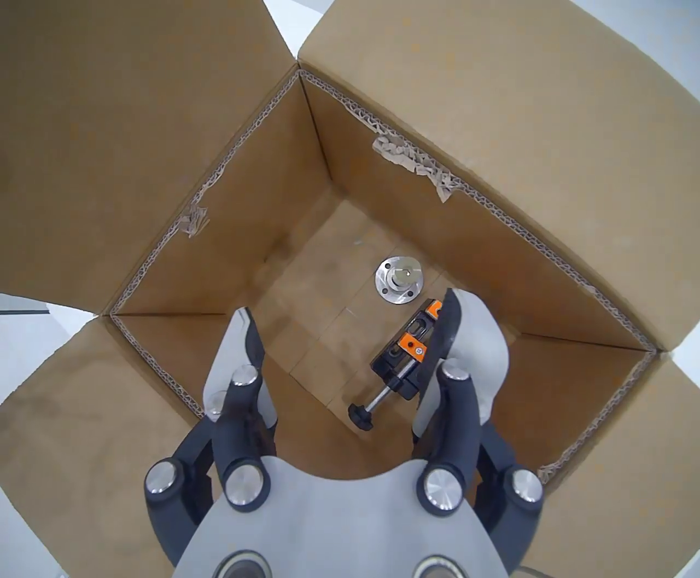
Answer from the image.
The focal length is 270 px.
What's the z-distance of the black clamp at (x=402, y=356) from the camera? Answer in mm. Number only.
292

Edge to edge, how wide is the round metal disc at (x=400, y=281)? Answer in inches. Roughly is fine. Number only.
2

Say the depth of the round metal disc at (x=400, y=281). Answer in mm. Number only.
314

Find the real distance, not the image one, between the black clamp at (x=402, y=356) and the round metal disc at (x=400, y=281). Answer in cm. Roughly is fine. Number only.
8

